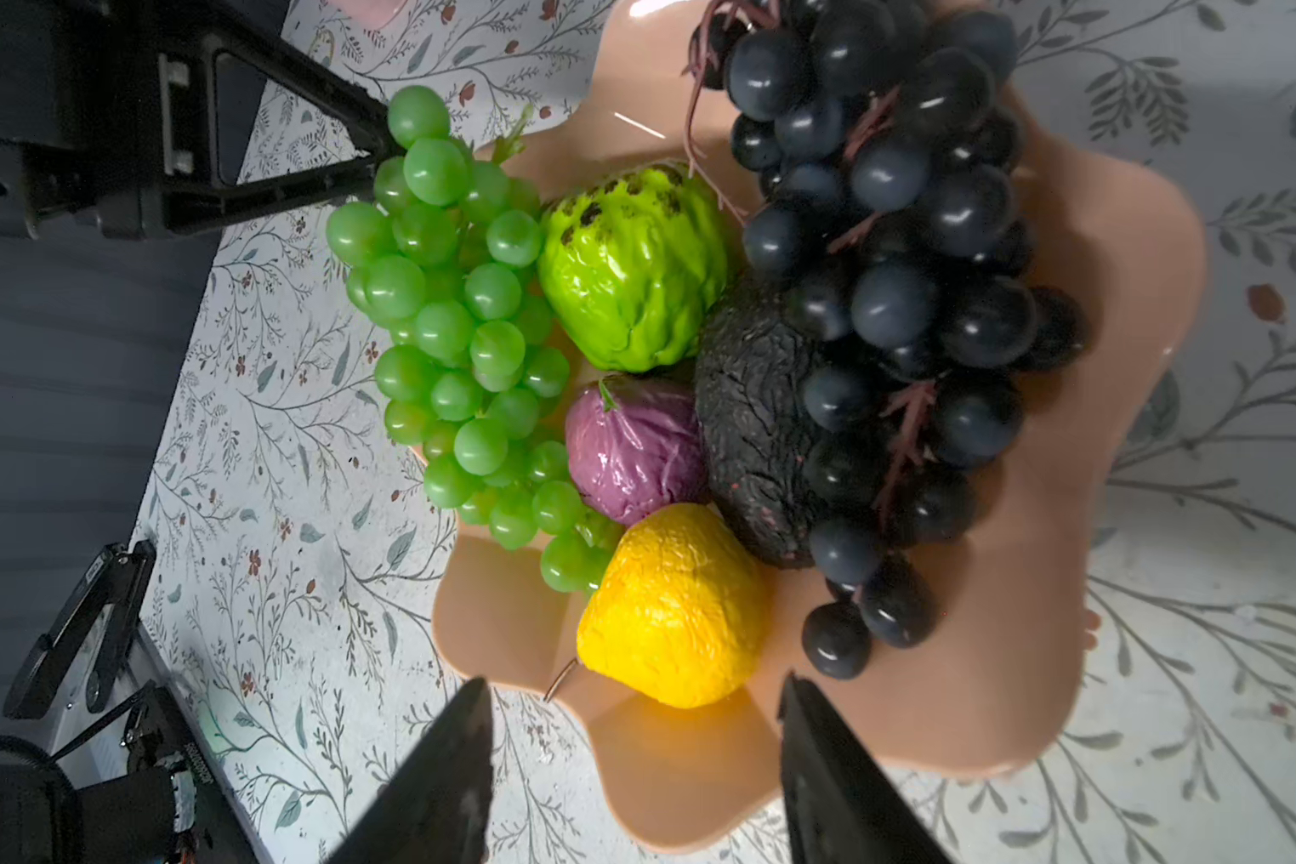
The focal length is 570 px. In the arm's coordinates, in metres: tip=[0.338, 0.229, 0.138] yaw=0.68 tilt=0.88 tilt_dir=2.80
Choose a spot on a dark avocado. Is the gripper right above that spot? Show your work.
Dark avocado: pixel (757, 357)
Spot straight below the gripper: (806, 644)
Error right in the picture ≈ -0.002 m
Error up in the picture ≈ 0.075 m
Picture right, in the arm's axes = (cos(yaw), sin(yaw)) = (cos(0.68), sin(0.68)) = (0.778, 0.629)
Picture up, in the arm's axes = (-sin(yaw), cos(yaw)) = (-0.629, 0.778)
Move = error right × picture right + error up × picture up = -0.002 × (0.778, 0.629) + 0.075 × (-0.629, 0.778) = (-0.049, 0.057) m
Target = tip + move = (0.338, 0.229) + (-0.049, 0.057) = (0.289, 0.286) m
Length of the move = √((-0.049)² + 0.057²) = 0.075 m
Lined up (within 0.02 m)? 0.075 ≥ 0.02, so no
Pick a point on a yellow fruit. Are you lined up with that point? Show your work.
Yellow fruit: pixel (678, 616)
Spot straight below the gripper: (806, 644)
Error right in the picture ≈ -0.026 m
Error up in the picture ≈ 0.008 m
Picture right, in the arm's axes = (cos(yaw), sin(yaw)) = (cos(0.68), sin(0.68)) = (0.778, 0.629)
Picture up, in the arm's axes = (-sin(yaw), cos(yaw)) = (-0.629, 0.778)
Move = error right × picture right + error up × picture up = -0.026 × (0.778, 0.629) + 0.008 × (-0.629, 0.778) = (-0.025, -0.010) m
Target = tip + move = (0.338, 0.229) + (-0.025, -0.010) = (0.313, 0.219) m
Length of the move = √((-0.025)² + (-0.010)²) = 0.027 m
Lined up (within 0.02 m)? 0.027 ≥ 0.02, so no
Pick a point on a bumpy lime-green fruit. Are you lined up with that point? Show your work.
Bumpy lime-green fruit: pixel (632, 261)
Spot straight below the gripper: (806, 644)
Error right in the picture ≈ -0.033 m
Error up in the picture ≈ 0.102 m
Picture right, in the arm's axes = (cos(yaw), sin(yaw)) = (cos(0.68), sin(0.68)) = (0.778, 0.629)
Picture up, in the arm's axes = (-sin(yaw), cos(yaw)) = (-0.629, 0.778)
Move = error right × picture right + error up × picture up = -0.033 × (0.778, 0.629) + 0.102 × (-0.629, 0.778) = (-0.090, 0.059) m
Target = tip + move = (0.338, 0.229) + (-0.090, 0.059) = (0.248, 0.288) m
Length of the move = √((-0.090)² + 0.059²) = 0.108 m
Lined up (within 0.02 m)? 0.108 ≥ 0.02, so no
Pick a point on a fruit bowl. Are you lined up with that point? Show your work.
Fruit bowl: pixel (961, 704)
Spot straight below the gripper: (806, 644)
Error right in the picture ≈ 0.040 m
Error up in the picture ≈ -0.006 m
Picture right, in the arm's axes = (cos(yaw), sin(yaw)) = (cos(0.68), sin(0.68)) = (0.778, 0.629)
Picture up, in the arm's axes = (-sin(yaw), cos(yaw)) = (-0.629, 0.778)
Move = error right × picture right + error up × picture up = 0.040 × (0.778, 0.629) + (-0.006) × (-0.629, 0.778) = (0.035, 0.020) m
Target = tip + move = (0.338, 0.229) + (0.035, 0.020) = (0.373, 0.249) m
Length of the move = √(0.035² + 0.020²) = 0.040 m
Lined up (within 0.02 m)? 0.040 ≥ 0.02, so no
